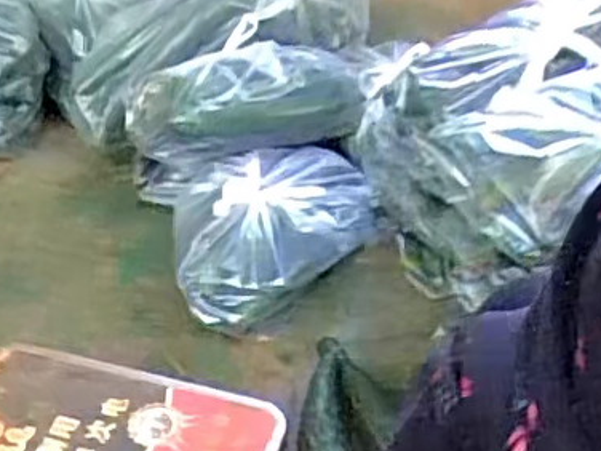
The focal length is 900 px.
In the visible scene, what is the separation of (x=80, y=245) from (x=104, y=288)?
10.5cm

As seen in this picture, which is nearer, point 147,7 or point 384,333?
point 384,333

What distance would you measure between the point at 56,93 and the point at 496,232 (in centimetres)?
78.0

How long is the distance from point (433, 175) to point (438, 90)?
0.09 m

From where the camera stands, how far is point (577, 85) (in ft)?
3.15

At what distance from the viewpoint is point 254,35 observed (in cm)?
131.4

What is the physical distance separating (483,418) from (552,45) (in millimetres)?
735

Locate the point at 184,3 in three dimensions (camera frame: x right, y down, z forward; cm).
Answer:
(-17.4, -33.3, 134.0)

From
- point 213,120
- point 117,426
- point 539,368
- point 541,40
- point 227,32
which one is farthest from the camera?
point 227,32

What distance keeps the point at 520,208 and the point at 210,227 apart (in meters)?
0.35

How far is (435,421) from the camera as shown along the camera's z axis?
417mm

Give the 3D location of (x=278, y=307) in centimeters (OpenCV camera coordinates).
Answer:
(-2.6, 9.6, 105.7)

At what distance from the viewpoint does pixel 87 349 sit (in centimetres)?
109.7

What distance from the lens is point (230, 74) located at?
1.18 m

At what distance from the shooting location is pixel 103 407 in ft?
2.90

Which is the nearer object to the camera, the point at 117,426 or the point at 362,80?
the point at 117,426

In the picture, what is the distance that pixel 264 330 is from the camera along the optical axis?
1077 millimetres

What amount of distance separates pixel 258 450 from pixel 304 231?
32.2 centimetres

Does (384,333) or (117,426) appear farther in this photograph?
(384,333)

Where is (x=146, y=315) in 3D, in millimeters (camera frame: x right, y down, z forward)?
(-197, 115, 1134)

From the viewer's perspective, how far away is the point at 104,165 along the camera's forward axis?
135.3 centimetres

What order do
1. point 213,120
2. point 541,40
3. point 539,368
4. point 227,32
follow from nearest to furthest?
point 539,368 < point 541,40 < point 213,120 < point 227,32

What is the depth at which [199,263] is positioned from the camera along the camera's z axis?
3.394 feet
